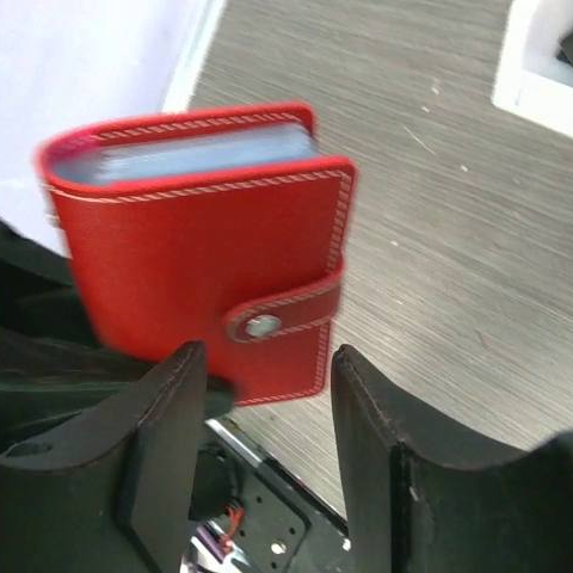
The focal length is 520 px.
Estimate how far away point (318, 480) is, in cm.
43.3
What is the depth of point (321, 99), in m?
0.435
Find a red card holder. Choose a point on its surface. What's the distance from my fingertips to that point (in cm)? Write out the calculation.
Where the fingertips would meet: pixel (264, 355), depth ≈ 14.9 cm
Red card holder: pixel (205, 250), depth ≈ 13.1 cm
Ahead = object depth − fingertip depth = 13.1 − 14.9 = -1.8 cm
Right of the fingertips ≈ -1.5 cm
Down from the fingertips ≈ -2.9 cm
Distance = √(ahead² + right² + down²) = √((-1.8)² + (-1.5)² + (-2.9)²) = 3.7 cm
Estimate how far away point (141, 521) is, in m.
0.077
